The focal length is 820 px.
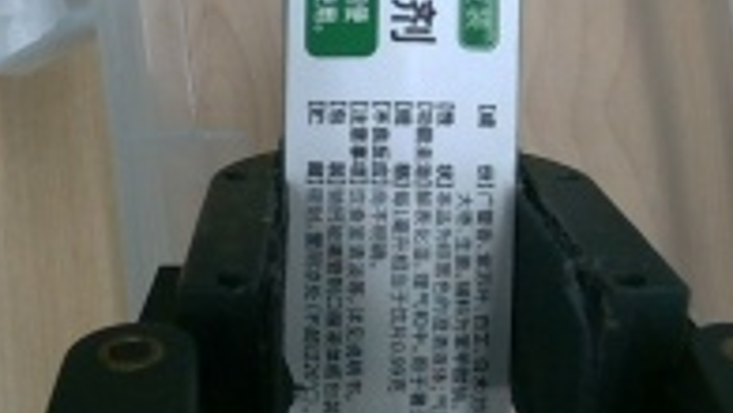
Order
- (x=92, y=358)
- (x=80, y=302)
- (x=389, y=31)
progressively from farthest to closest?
(x=80, y=302)
(x=389, y=31)
(x=92, y=358)

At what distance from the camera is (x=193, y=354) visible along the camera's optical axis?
0.070m

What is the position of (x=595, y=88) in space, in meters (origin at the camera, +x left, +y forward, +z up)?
(-0.072, 0.260, 0.038)

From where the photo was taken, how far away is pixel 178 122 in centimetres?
24.7

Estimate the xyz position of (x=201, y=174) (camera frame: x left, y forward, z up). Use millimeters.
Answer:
(51, 247, 10)

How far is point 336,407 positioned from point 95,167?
169 mm

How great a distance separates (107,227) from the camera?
243mm

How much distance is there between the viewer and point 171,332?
7.3 cm

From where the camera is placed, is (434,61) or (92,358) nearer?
(92,358)

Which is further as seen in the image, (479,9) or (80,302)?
(80,302)

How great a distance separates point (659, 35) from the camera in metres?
0.263

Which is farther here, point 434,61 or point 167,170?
point 167,170

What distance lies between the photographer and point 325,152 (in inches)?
3.78

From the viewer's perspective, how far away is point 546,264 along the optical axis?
8.7cm

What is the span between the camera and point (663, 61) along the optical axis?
26.3 centimetres

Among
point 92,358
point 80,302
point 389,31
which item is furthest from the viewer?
point 80,302

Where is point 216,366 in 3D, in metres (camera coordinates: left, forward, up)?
(0.014, 0.076, -0.015)

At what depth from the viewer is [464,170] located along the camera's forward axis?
0.097 meters

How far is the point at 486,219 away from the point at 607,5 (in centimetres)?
18.8

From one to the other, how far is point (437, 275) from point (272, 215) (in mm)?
22
